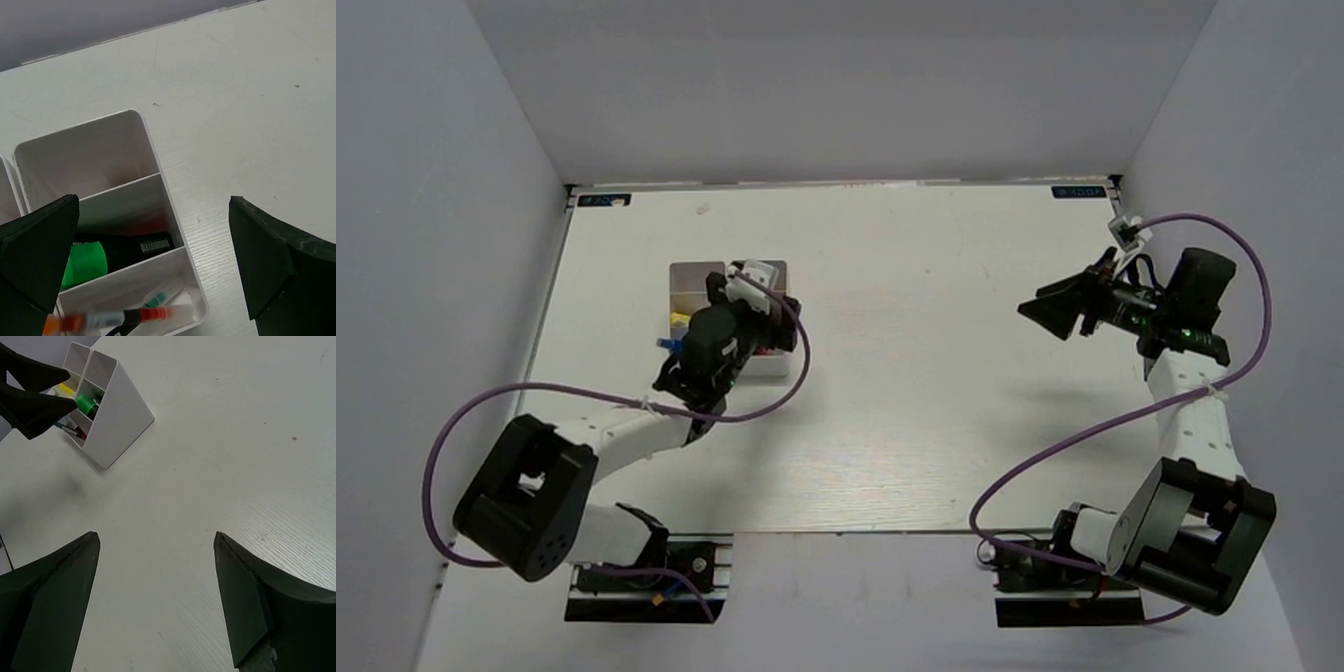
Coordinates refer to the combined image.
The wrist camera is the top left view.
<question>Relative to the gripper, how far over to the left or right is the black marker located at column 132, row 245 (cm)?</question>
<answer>In the left-right direction, the black marker located at column 132, row 245 is displaced from the claw by 1.9 cm left.</answer>
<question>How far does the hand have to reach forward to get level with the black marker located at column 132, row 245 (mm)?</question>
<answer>Along the tool axis, the black marker located at column 132, row 245 sits beyond the tool tip by 16 mm.</answer>
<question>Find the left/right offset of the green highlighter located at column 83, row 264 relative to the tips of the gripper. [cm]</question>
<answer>To line the gripper up with the green highlighter located at column 83, row 264, it needs to move 5.0 cm left.</answer>
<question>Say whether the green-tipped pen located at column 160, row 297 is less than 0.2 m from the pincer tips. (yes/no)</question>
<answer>yes</answer>
